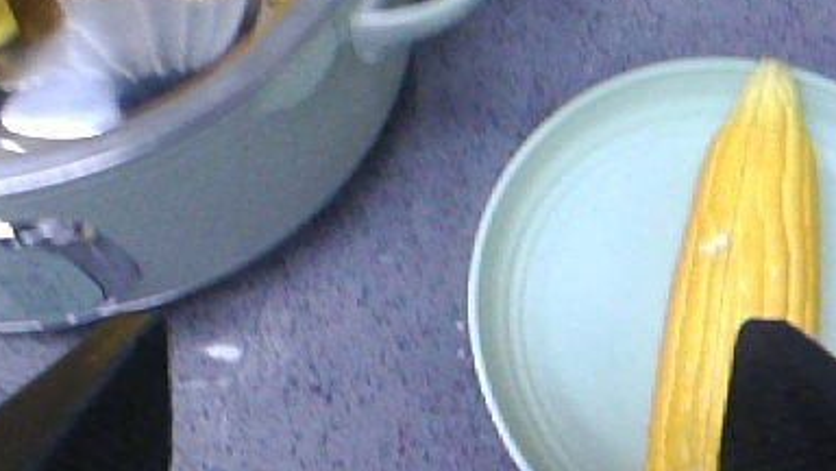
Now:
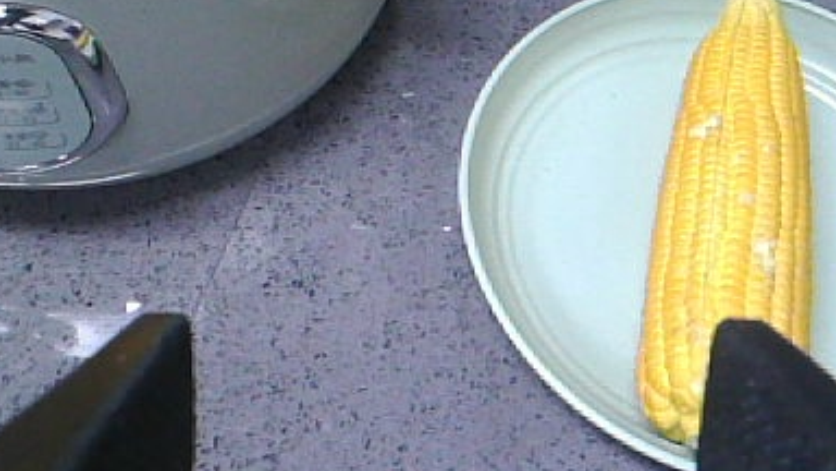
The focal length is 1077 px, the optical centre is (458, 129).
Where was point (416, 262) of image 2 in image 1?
[430, 363]
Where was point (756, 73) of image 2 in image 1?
[766, 182]
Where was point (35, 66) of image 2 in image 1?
[44, 266]
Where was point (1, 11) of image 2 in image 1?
[7, 230]
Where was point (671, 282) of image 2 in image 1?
[673, 414]
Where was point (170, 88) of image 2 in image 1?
[179, 244]
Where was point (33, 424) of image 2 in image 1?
on the gripper
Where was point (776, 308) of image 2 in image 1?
hidden
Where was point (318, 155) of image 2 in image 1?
[335, 250]
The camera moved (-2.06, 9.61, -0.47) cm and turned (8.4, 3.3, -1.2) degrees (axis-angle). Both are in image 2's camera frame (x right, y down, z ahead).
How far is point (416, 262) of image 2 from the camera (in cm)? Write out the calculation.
In image 1: (430, 363)
Lens distortion: small
Without the rotation = (430, 363) rotated by (-8.4, -3.3, 1.2) degrees = (358, 535)
Shift in y = 535 - 262 = 273 px
Pixels from centre = 535 - 129 = 406 px
Depth = (focal length × move down - pixels from centre × move ahead) / shift = (1077 × 9.61 - 406 × (-0.47)) / 273 = (10349.97 - (-190.82)) / 273 = 10540.79 / 273 = 38.6 cm
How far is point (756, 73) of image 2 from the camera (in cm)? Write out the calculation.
In image 1: (766, 182)
Lens distortion: small
Without the rotation = (766, 182) rotated by (-8.4, -3.3, 1.2) degrees = (702, 347)
Shift in y = 347 - 73 = 274 px
Pixels from centre = 347 - 129 = 218 px
Depth = (focal length × move down - pixels from centre × move ahead) / shift = (1077 × 9.61 - 218 × (-0.47)) / 274 = (10349.97 - (-102.46)) / 274 = 10452.43 / 274 = 38.1 cm
